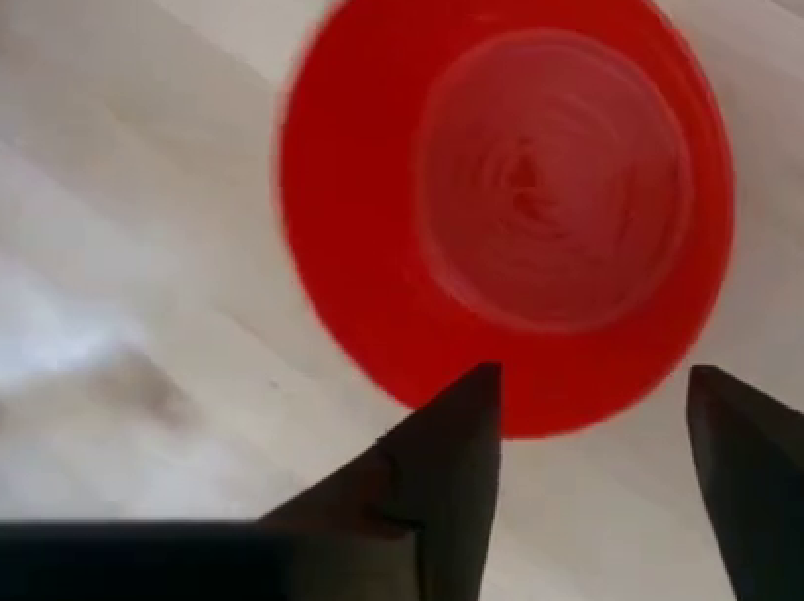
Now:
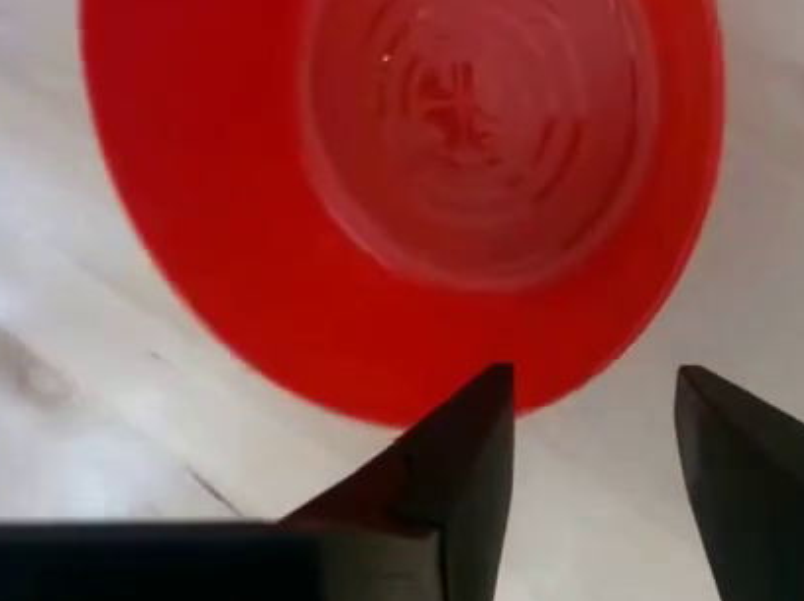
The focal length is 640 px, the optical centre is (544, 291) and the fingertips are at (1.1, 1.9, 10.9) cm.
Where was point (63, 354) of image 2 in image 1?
[196, 382]
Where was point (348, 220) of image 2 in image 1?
[448, 275]
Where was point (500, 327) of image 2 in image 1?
[557, 361]
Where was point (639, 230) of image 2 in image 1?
[675, 290]
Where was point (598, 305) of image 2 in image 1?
[640, 343]
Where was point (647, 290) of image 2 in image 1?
[676, 336]
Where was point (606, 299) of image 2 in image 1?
[647, 339]
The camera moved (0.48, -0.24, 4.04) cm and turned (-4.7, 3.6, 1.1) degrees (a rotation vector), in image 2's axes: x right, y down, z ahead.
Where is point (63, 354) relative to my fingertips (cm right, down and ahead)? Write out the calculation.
In image 1: (196, 382)
Lens distortion: small
Without the rotation = (196, 382) rotated by (4.7, -3.6, -1.1) degrees = (147, 339)
Parallax in x = 147 − 63 = 84 px
Pixels from centre = 147 − 544 = -397 px
Depth = (focal length × move right − pixels from centre × move ahead) ÷ parallax = (640 × 0.48 − (-397) × 4.04) ÷ 84 = (307.2 − (-1603.88)) ÷ 84 = 1911.08 ÷ 84 = 22.8 cm
Right of the camera ≈ -17.4 cm
Down from the camera ≈ 2.3 cm
Offset = (right, down, depth) − fingertips = (-17.4, 2.3, 22.8) − (1.1, 1.9, 10.9) = (-18.5, 0.4, 11.9) cm
Between the fingers? no
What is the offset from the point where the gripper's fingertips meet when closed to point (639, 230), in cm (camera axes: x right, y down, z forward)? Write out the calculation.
In image 1: (675, 290)
Lens distortion: small
Without the rotation = (675, 290) rotated by (4.7, -3.6, -1.1) degrees = (633, 236)
Parallax in x = 633 − 639 = -6 px, too small to triangulate
Estimated depth ≈ 13.9 cm
Right of the camera = (x − centre x) × depth ÷ focal length = (639 − 544) × 13.9 ÷ 640 = 2.1 cm
Down from the camera = (y − centre y) × depth ÷ focal length = (230 − 291) × 13.9 ÷ 640 = -1.3 cm
Offset = (right, down, depth) − fingertips = (2.1, -1.3, 13.9) − (1.1, 1.9, 10.9) = (1.0, -3.2, 3.0) cm
Between the fingers? no
